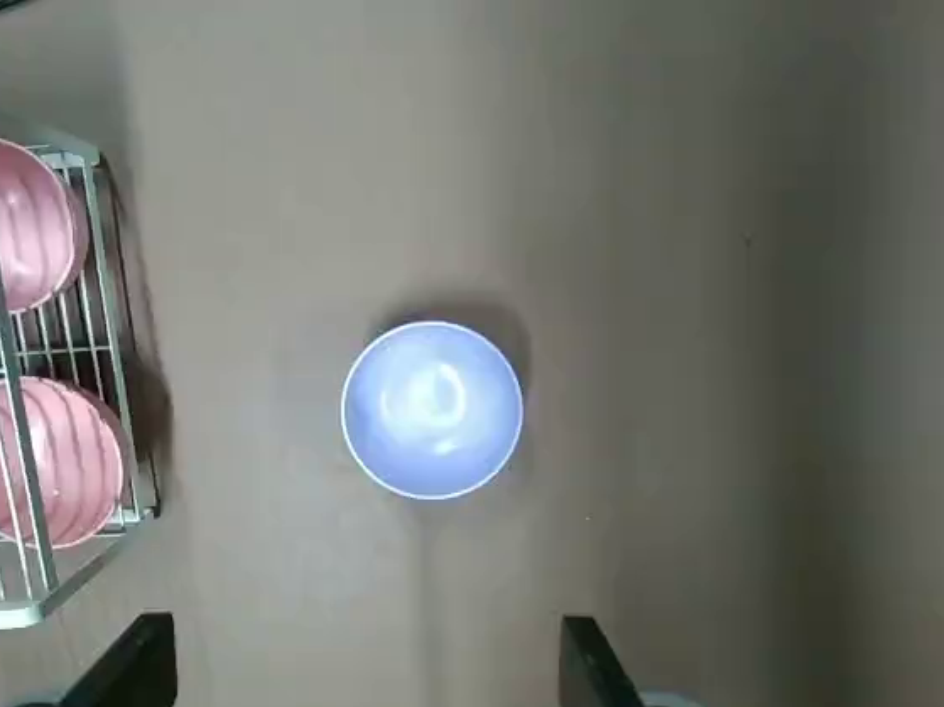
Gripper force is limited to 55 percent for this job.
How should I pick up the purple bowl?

Grip its rim gently.

How far ahead along the tool axis is the purple bowl at 433,410 from the TCP? (in centimeters) No need to be exact. Spell it out.

Thirty-eight centimetres

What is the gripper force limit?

55 percent

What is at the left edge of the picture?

It is a metal wire rack holding pink bowls.

How far must I translate sideways so my jaws align with the purple bowl at 433,410? (in centimeters) No need to be exact. Spell it out.

Right two centimetres

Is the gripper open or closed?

The gripper is open.

